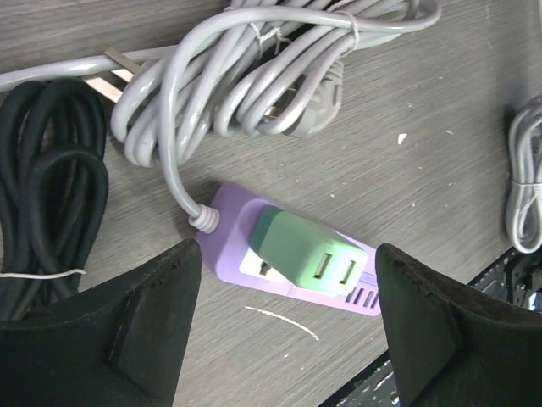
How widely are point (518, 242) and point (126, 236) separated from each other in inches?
15.94

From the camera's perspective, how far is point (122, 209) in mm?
202

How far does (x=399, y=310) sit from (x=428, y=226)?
0.827 ft

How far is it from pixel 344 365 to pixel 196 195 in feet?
0.672

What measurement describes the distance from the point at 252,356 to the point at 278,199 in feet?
0.379

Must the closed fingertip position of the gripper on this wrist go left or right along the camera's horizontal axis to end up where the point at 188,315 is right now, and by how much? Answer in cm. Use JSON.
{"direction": "left", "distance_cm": 3.6}

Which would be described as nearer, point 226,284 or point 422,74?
point 226,284

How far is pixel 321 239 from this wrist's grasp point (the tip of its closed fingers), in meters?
0.020

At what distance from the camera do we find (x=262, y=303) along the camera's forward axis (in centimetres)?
26.0

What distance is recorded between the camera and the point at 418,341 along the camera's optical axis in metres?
0.095

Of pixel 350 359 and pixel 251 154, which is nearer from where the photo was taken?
pixel 251 154

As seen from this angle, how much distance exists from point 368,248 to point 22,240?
0.647ft

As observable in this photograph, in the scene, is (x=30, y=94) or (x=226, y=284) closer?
(x=30, y=94)

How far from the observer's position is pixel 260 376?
271 mm

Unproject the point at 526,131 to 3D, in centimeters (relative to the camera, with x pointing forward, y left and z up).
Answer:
(34.2, -25.0, 7.1)

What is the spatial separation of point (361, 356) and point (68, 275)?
0.254 metres

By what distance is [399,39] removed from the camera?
276 mm

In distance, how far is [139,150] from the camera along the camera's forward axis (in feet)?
0.559

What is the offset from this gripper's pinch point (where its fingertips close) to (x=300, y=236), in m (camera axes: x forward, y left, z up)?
(0.016, -0.007, 0.004)

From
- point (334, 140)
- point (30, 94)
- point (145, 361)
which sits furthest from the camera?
point (334, 140)

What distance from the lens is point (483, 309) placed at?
0.242ft

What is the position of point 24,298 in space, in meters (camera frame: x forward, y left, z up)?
(0.165, 0.107, -0.042)

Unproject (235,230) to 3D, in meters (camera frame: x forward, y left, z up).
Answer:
(0.189, 0.018, -0.014)

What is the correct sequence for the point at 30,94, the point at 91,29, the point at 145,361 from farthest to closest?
the point at 91,29, the point at 30,94, the point at 145,361

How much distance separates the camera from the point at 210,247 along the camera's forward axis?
0.197 meters

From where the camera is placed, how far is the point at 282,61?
18.8 cm

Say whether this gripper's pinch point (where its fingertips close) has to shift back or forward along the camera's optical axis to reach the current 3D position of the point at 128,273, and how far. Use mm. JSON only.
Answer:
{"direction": "back", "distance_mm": 43}
